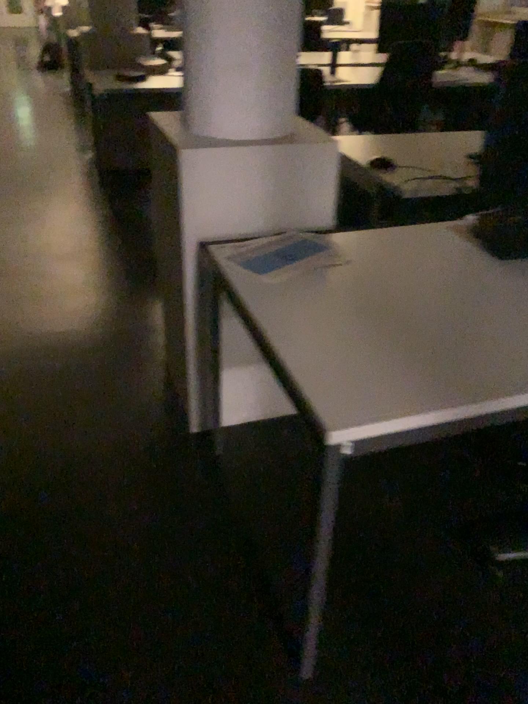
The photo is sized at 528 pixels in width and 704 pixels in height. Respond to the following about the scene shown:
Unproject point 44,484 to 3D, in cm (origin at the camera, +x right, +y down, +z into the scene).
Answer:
(-67, 43, 180)

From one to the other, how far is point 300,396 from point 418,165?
5.33 feet

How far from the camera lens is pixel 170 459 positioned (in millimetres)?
1930

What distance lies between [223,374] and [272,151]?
73 cm

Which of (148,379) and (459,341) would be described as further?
(148,379)

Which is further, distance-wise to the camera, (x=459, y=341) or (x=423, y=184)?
(x=423, y=184)

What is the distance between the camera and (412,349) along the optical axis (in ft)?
3.81

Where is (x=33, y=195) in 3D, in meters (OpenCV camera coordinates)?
(-1.56, -1.01, 3.99)

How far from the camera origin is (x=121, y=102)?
3.66 meters

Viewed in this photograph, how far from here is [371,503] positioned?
5.91 ft

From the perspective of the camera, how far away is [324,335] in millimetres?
1197

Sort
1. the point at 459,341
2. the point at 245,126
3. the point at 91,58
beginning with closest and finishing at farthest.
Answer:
1. the point at 459,341
2. the point at 245,126
3. the point at 91,58

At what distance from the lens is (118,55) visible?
414 centimetres

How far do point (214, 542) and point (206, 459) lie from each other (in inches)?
13.6

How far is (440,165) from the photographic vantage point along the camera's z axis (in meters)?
2.31

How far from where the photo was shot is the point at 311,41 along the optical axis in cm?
409

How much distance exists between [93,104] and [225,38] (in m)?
2.43

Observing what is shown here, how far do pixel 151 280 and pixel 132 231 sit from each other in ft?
2.15

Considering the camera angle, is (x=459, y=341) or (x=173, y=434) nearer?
(x=459, y=341)

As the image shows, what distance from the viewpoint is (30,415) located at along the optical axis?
6.83ft

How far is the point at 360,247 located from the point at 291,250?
0.64 feet

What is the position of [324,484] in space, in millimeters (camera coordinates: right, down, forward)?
(111, 251, 1058)

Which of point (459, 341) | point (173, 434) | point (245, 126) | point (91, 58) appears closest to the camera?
point (459, 341)
